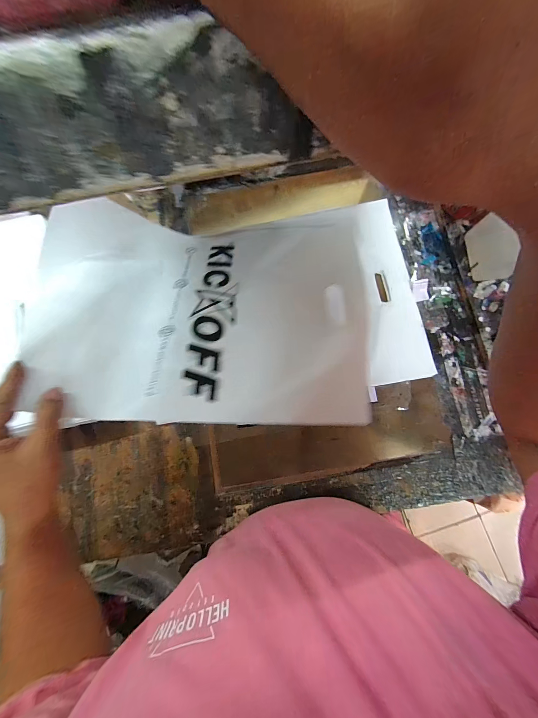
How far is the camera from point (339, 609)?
20.9 centimetres

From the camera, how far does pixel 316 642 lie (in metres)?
0.19

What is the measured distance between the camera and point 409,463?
0.45m

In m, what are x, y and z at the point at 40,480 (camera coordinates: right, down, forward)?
(-0.234, 0.125, 0.270)

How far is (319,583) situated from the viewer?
0.765 feet

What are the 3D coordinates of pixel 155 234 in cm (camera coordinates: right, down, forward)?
(-19.2, -21.1, 44.7)

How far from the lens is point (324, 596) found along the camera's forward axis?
0.22 m

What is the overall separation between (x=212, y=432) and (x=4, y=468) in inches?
10.74

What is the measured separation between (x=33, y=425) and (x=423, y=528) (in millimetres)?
1569

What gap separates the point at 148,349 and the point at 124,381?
2.06 inches

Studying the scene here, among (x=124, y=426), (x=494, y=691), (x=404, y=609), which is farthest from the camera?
(x=124, y=426)

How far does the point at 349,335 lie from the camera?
36.6 cm

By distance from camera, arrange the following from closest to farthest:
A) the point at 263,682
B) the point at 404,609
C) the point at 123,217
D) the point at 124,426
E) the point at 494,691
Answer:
the point at 494,691, the point at 263,682, the point at 404,609, the point at 123,217, the point at 124,426

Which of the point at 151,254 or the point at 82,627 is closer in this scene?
the point at 82,627

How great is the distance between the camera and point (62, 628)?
269 millimetres

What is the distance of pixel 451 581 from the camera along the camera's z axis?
21.0 cm

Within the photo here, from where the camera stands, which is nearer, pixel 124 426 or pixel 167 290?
pixel 167 290

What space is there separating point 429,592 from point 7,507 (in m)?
0.38

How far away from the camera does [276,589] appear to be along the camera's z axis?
0.23m

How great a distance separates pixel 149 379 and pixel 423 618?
13.02 inches

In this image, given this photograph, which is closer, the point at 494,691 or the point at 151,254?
the point at 494,691

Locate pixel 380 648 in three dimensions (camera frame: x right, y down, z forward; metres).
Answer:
(0.076, 0.197, 0.179)

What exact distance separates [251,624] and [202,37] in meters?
0.32
